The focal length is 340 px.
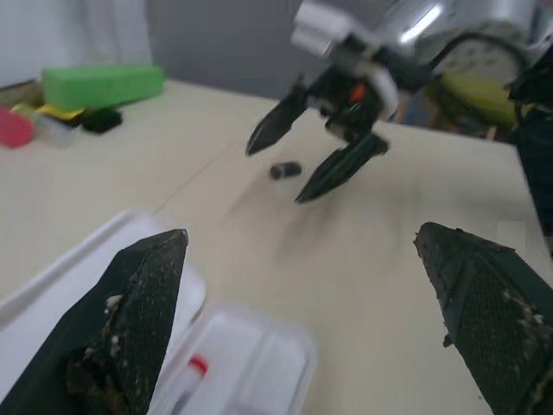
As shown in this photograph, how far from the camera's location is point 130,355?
6.4 cm

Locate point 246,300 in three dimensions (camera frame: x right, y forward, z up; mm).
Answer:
(-24, 277, -74)

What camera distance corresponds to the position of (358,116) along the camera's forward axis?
25.7 centimetres

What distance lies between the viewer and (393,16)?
262 millimetres

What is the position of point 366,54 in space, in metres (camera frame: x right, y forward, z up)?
(0.062, 0.230, 0.105)

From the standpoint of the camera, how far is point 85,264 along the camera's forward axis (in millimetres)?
208

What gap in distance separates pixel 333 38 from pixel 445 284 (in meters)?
0.175

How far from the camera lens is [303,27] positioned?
21.3cm

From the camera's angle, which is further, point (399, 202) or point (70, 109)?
point (70, 109)

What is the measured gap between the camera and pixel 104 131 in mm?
515

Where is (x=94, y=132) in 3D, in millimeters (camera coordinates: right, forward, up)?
(-273, 510, 116)

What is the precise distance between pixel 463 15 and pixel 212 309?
0.289m

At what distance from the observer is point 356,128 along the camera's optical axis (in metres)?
0.264

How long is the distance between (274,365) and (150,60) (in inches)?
31.86

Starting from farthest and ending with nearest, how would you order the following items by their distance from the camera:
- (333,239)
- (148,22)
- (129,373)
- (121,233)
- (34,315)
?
1. (148,22)
2. (333,239)
3. (121,233)
4. (34,315)
5. (129,373)

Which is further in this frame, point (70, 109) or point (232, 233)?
point (70, 109)

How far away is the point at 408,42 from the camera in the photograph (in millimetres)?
259

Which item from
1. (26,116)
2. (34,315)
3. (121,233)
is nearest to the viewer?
(34,315)

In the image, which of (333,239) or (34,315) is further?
(333,239)

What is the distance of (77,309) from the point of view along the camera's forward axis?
63mm

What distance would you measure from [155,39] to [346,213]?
2.281ft

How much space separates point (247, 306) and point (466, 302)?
0.214 meters

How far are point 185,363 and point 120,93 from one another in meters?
0.505
